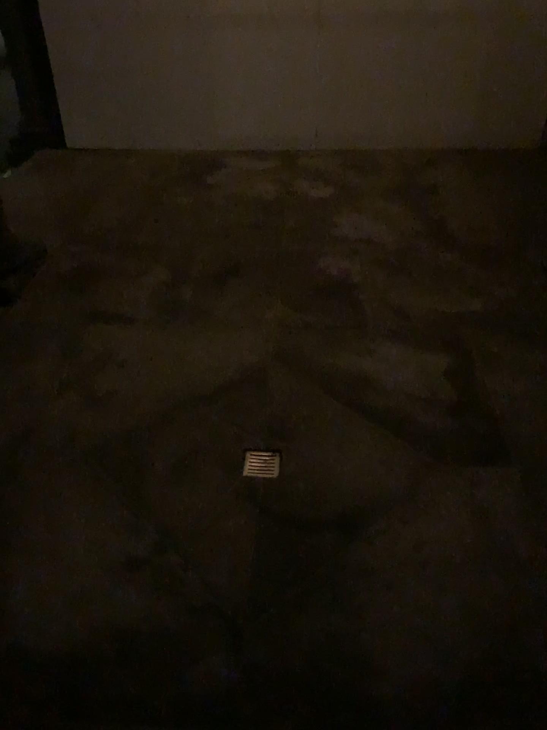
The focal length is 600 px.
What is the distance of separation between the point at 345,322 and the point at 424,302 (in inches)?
20.0

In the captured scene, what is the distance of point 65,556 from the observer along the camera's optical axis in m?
2.02

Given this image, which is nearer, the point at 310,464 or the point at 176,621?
the point at 176,621

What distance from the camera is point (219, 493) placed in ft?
7.36

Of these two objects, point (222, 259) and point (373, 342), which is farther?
point (222, 259)

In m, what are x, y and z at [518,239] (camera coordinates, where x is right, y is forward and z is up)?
(1.65, 4.03, 0.79)

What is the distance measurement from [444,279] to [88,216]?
2.62 meters

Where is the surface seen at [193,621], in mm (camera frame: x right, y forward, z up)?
(-237, 1819, -798)

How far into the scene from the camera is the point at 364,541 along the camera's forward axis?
80.9 inches

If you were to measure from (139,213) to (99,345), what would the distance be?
5.80 feet

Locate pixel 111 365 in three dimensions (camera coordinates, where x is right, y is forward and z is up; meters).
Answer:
(-0.78, 2.93, -0.04)

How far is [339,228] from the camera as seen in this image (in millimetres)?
4238

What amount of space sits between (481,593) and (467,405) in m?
0.94

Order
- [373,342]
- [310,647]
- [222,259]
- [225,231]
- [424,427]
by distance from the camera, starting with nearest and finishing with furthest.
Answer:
[310,647] → [424,427] → [373,342] → [222,259] → [225,231]

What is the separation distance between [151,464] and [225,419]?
1.27 ft

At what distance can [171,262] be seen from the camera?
12.6 ft

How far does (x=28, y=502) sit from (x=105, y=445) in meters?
0.37

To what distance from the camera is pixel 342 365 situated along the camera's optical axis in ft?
9.54

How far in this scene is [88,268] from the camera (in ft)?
12.4

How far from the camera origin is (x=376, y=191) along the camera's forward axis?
484cm

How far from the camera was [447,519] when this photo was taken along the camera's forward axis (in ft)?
6.97

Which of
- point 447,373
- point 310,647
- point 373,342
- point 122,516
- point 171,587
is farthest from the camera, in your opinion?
point 373,342

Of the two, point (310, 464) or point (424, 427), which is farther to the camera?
point (424, 427)
